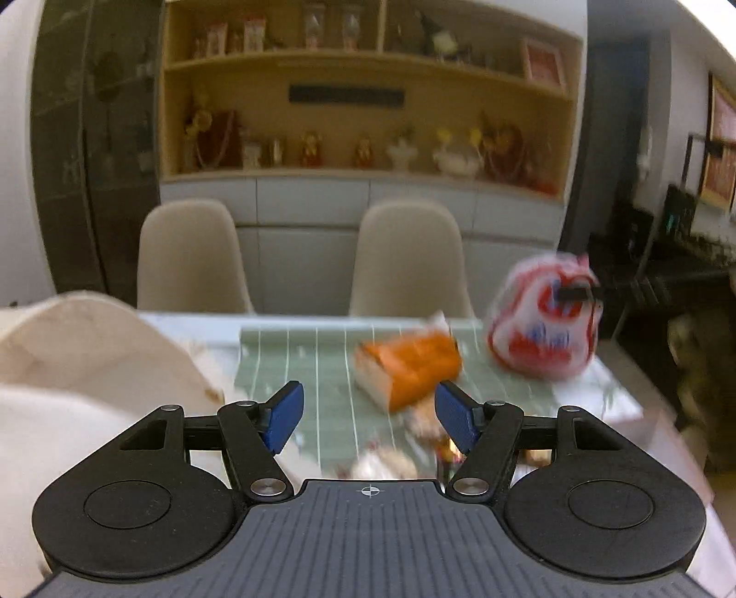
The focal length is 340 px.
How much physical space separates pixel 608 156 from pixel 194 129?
2.834 m

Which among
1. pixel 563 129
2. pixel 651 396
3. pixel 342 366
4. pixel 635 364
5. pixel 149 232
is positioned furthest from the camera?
pixel 635 364

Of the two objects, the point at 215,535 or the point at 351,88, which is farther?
the point at 351,88

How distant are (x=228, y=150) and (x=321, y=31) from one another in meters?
0.648

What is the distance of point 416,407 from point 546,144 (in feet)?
4.610

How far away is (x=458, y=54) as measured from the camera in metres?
1.093

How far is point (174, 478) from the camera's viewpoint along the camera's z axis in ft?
0.186

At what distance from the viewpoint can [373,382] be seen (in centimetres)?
47.9

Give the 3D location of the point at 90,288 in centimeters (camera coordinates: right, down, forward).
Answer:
(-142.3, -8.6, 133.2)

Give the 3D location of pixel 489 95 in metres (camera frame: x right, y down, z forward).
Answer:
(0.539, -0.933, 1.260)

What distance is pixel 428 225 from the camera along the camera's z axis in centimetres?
117.2

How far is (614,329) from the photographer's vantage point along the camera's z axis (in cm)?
203.5

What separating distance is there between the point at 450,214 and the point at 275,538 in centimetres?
123.9

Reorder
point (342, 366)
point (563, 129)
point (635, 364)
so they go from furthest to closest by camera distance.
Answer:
point (635, 364) → point (563, 129) → point (342, 366)

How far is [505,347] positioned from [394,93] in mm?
1210

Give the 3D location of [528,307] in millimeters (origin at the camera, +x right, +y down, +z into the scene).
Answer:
(260, 4, 516)

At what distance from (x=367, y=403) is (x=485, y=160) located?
1260 millimetres

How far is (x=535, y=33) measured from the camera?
0.991m

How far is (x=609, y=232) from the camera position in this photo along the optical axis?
1.999 metres

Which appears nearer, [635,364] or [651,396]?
[651,396]

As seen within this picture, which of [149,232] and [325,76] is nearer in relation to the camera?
[149,232]

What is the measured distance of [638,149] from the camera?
1.699 m

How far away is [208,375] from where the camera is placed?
502 millimetres
